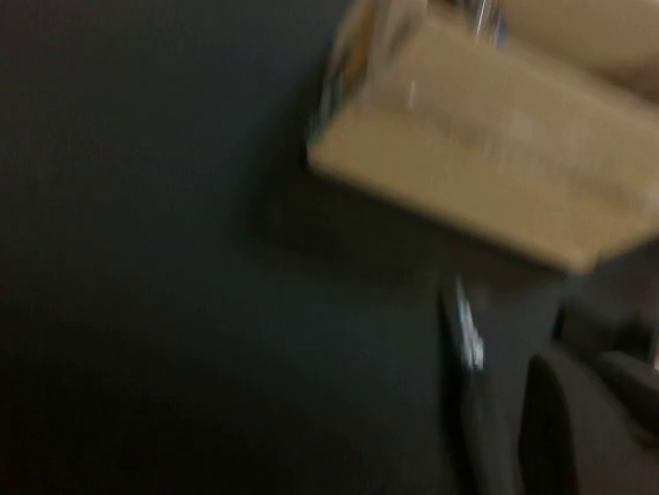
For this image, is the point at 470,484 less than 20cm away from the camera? No
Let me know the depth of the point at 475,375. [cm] 36.1cm or so.
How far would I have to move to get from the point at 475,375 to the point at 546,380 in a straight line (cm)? About 26.6cm apart.
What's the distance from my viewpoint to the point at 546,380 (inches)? The camera is 4.0in from the point at 546,380.
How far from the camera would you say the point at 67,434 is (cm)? It's about 26.9cm away.
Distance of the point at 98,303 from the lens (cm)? Depth: 29.3cm.
